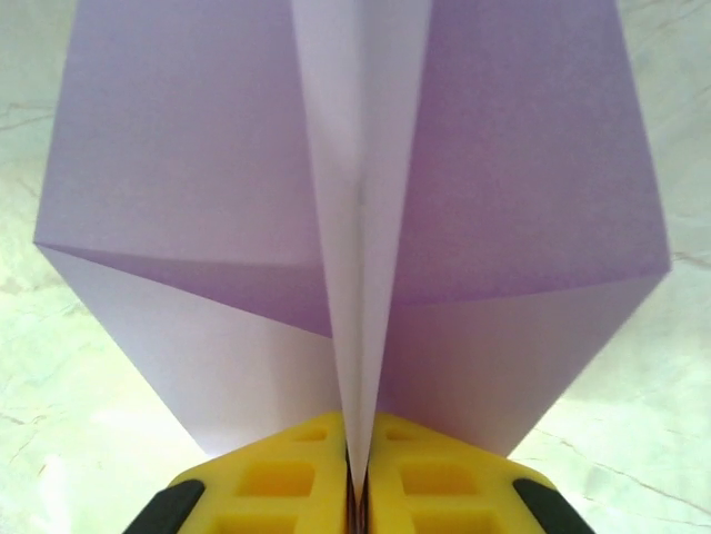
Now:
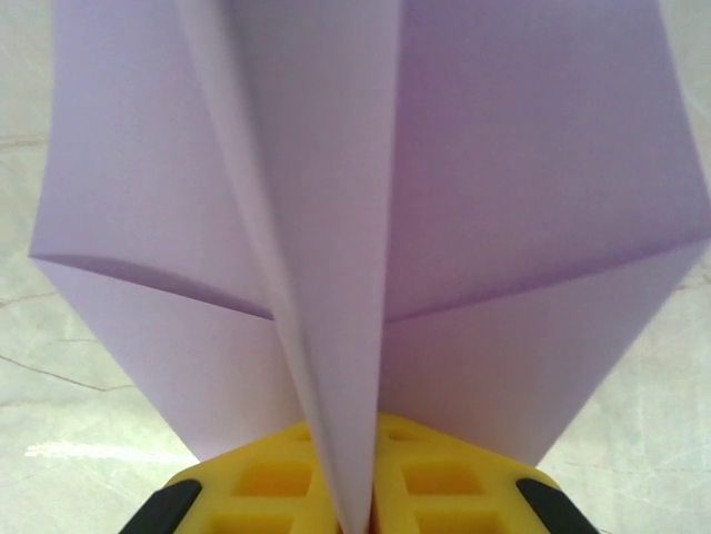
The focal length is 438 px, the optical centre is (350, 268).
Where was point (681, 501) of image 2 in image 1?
out of view
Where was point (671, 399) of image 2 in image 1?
out of view
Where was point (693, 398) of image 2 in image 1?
out of view
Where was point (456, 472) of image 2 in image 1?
on the gripper
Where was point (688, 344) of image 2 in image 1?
out of view
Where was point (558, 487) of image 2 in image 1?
on the gripper
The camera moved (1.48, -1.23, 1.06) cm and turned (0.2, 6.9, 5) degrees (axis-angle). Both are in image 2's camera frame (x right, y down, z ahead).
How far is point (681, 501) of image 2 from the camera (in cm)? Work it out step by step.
Same point in image 1: out of view, so can't triangulate
Depth by eye ≈ 10.3 cm
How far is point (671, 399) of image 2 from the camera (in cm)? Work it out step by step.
Same point in image 1: out of view, so can't triangulate
Depth by eye ≈ 9.2 cm
